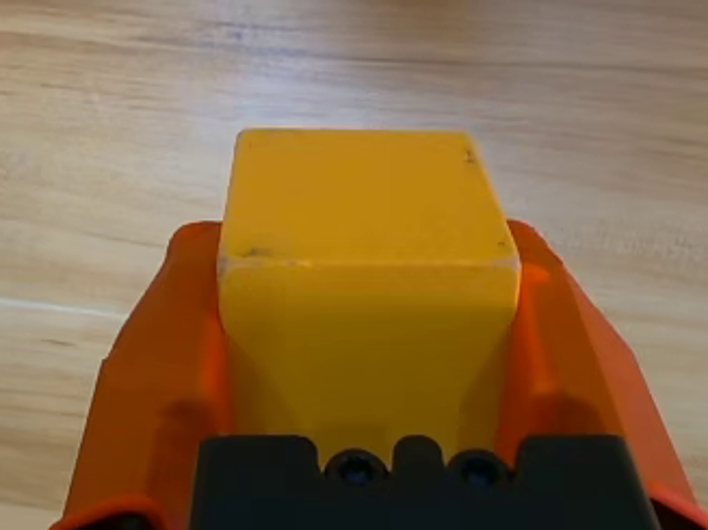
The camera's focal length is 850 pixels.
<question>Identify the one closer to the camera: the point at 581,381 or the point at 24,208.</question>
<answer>point at 581,381</answer>
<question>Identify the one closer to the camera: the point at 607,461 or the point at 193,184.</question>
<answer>point at 607,461</answer>
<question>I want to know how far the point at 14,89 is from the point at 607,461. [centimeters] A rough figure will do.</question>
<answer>23</answer>
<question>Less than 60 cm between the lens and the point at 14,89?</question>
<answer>Yes</answer>
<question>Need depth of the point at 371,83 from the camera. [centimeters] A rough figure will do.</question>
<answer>25</answer>
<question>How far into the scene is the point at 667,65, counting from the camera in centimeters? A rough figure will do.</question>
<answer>25</answer>
